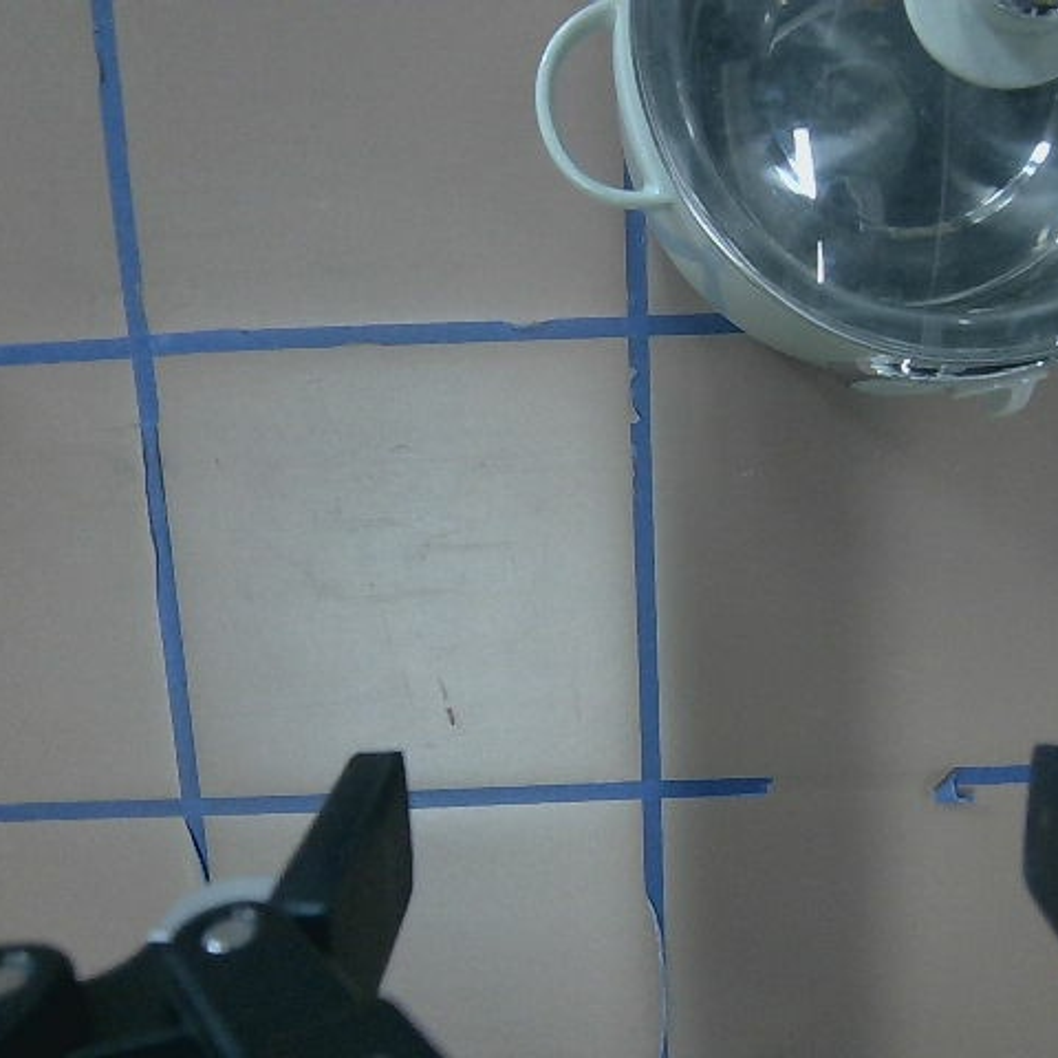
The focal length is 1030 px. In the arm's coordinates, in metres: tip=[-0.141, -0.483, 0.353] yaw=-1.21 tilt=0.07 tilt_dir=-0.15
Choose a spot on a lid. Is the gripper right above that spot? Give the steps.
Lid: pixel (948, 221)
Going straight down, the gripper lands at: (659, 497)
Offset right in the picture ~ 0.123 m
Offset up in the picture ~ 0.123 m
Picture right, in the arm's axes = (cos(yaw), sin(yaw)) = (cos(-1.21), sin(-1.21)) = (0.353, -0.936)
Picture up, in the arm's axes = (-sin(yaw), cos(yaw)) = (0.936, 0.353)
Move = offset right * picture right + offset up * picture up = 0.123 * (0.353, -0.936) + 0.123 * (0.936, 0.353) = (0.159, -0.072) m
Target = tip + move = (-0.141, -0.483) + (0.159, -0.072) = (0.018, -0.555) m
Length of the move = sqrt(0.159**2 + (-0.072)**2) = 0.175 m
Lined up (within 0.02 m)? 0.175 >= 0.02, so no
